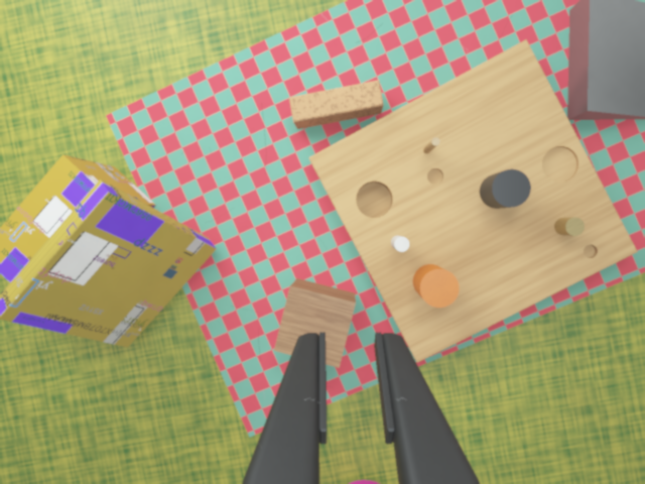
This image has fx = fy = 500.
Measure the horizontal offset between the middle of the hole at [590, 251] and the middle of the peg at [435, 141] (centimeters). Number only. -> 12.4
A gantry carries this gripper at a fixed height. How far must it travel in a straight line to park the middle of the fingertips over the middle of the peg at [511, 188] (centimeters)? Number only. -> 11.0
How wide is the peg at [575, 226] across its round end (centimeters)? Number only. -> 1.1
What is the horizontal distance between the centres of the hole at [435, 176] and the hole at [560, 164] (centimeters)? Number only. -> 8.0
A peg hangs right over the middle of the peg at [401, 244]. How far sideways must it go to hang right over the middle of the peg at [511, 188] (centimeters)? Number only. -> 7.2
